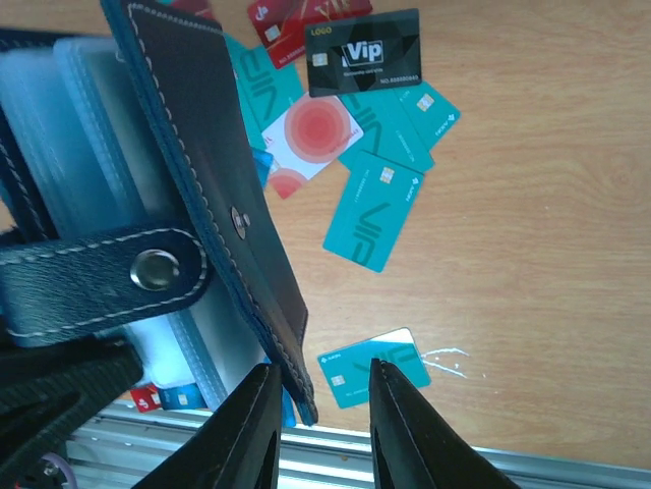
1. Whats the length of the teal card at (380,191)
Answer in a sentence.
It's 8.3 centimetres long.
2. Planning a pinch grasp on the teal card at (380,191): how wide is it? Tell me briefly.
About 5.2 centimetres, judging by the image.
3. In this picture, how far from the camera is the black card at (371,51)? Tell me briefly.
Somewhere near 29.6 centimetres.
